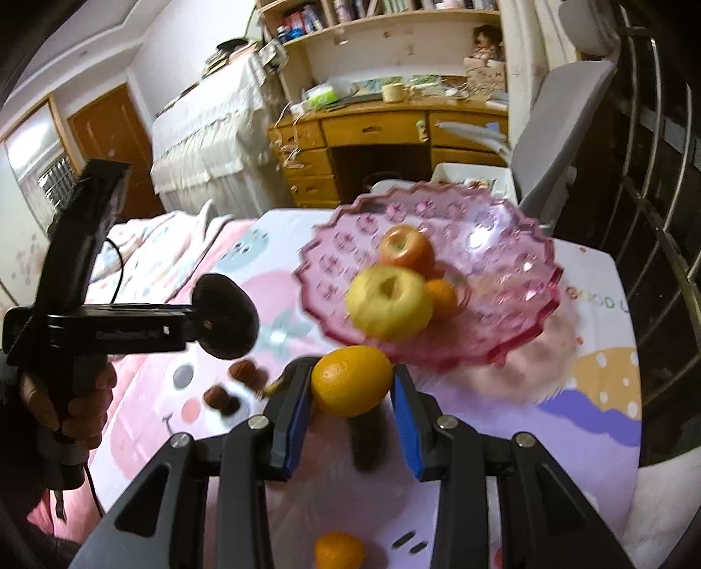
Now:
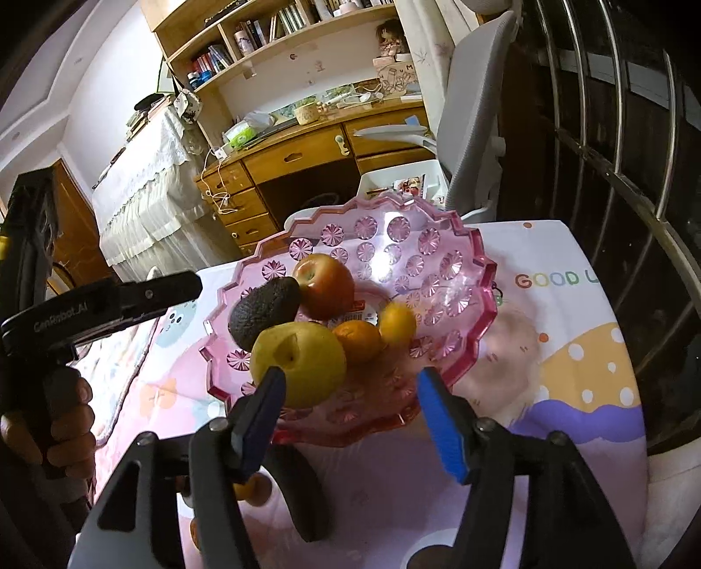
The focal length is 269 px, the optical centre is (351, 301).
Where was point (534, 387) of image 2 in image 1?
[566, 376]
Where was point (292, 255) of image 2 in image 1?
[386, 216]
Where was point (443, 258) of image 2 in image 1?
[519, 255]
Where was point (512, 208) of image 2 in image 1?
[566, 232]
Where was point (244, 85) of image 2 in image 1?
[331, 50]
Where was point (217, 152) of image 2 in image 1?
[294, 107]
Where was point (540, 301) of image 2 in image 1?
[581, 312]
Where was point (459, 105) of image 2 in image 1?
[545, 128]
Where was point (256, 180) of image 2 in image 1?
[329, 142]
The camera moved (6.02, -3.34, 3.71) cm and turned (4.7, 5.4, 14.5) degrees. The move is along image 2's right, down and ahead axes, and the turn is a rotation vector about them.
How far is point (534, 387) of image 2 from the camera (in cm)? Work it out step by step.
Match in image 1: (566, 376)
Lens distortion: too large to triangulate
Estimated depth: about 17.8 cm
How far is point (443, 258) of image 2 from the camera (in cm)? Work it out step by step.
Match in image 1: (519, 255)
Lens distortion: too large to triangulate
Estimated depth: about 24.5 cm
